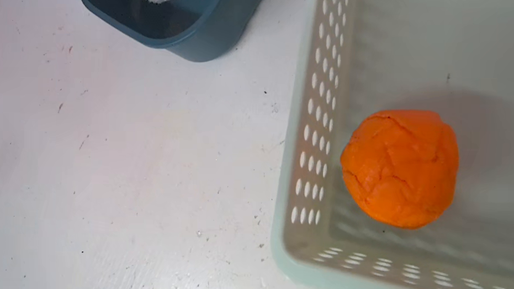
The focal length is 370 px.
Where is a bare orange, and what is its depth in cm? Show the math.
Location: (401, 169)
Edge pixels: (342, 169), (457, 169)
Apparent span = 457 - 342 = 115 px
Real span ≈ 6.2 cm
Depth = focal length · real span / apparent span = 370 · 6.2 / 115 = 19.9 cm
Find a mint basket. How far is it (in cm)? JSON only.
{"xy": [318, 117], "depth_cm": 23.4}
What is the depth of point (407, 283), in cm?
17.2
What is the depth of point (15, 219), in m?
0.398
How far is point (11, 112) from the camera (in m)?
0.438
